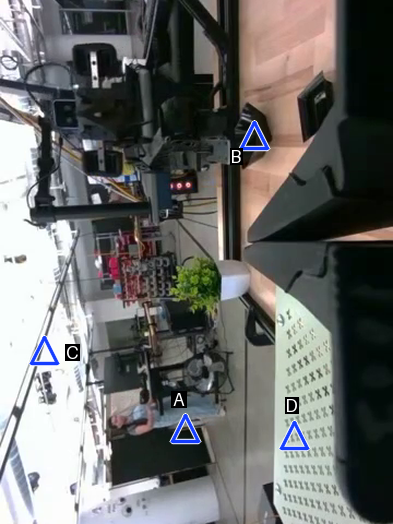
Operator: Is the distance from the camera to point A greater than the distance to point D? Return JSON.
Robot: {"result": true}
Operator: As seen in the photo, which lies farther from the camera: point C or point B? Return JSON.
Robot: {"result": "point C"}
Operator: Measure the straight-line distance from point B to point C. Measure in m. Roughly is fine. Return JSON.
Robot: {"result_m": 5.0}
